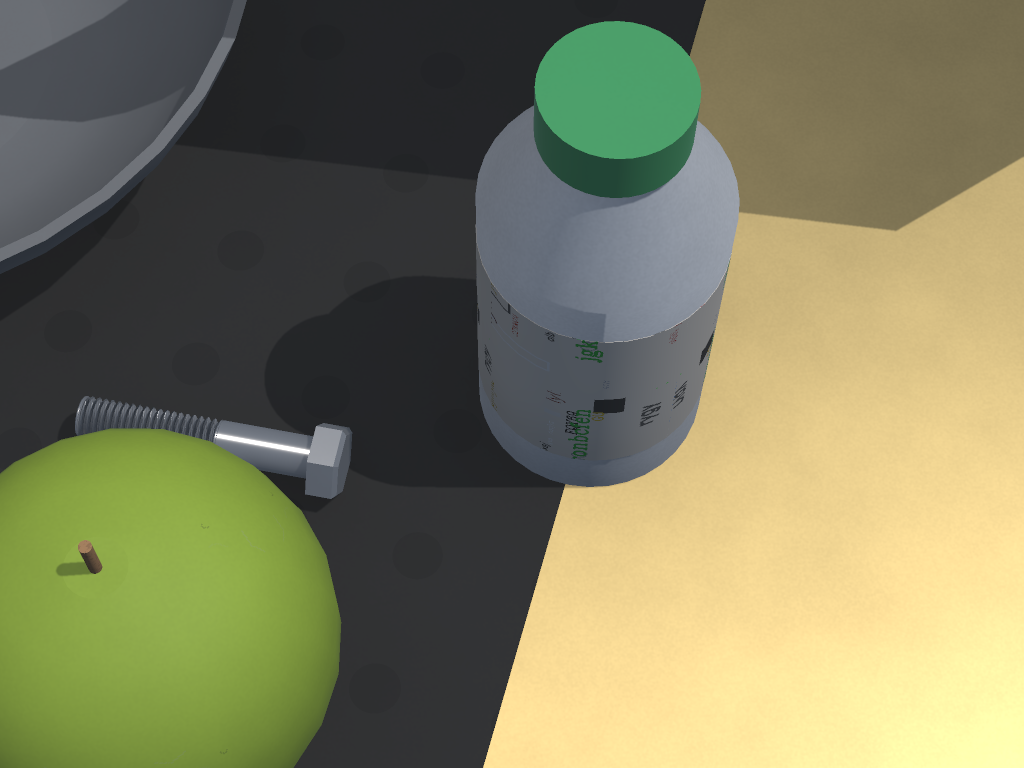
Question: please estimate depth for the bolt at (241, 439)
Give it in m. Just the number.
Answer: 0.438

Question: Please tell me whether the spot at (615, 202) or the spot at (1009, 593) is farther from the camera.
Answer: spot at (1009, 593)

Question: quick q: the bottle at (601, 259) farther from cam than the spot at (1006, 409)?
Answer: no

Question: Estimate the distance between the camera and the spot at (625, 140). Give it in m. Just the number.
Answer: 0.346

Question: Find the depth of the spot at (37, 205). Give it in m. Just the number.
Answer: 0.466

